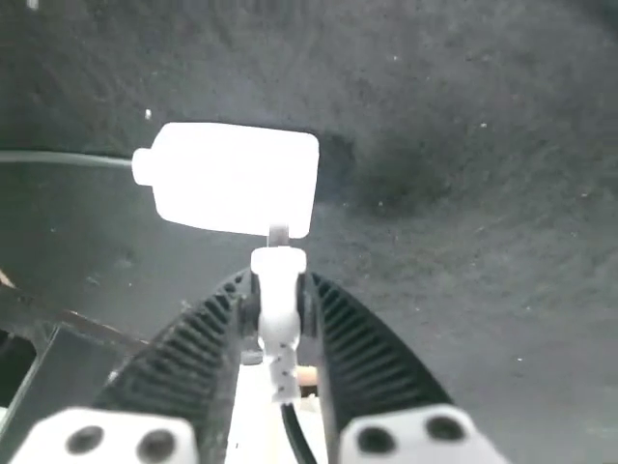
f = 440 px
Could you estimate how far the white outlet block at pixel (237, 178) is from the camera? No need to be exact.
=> That's 13 cm.
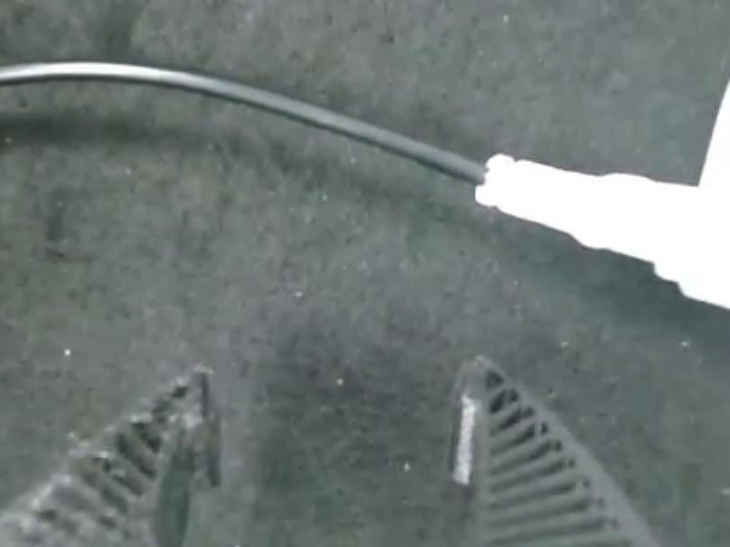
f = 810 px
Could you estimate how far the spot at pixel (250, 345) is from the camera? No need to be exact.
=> That's 14 cm.
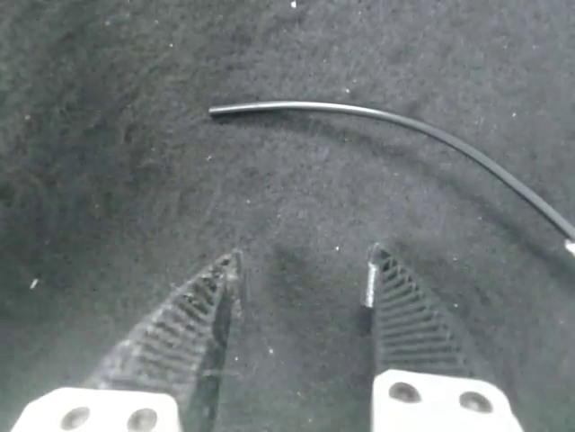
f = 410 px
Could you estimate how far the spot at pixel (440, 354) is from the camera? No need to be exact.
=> That's 9 cm.
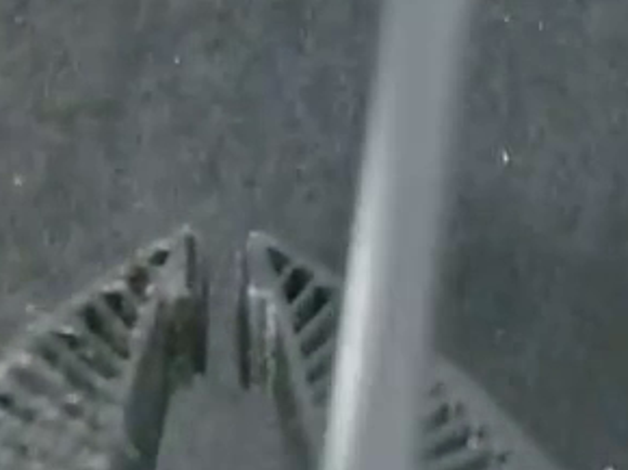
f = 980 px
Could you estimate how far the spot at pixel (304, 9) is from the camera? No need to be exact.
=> That's 16 cm.
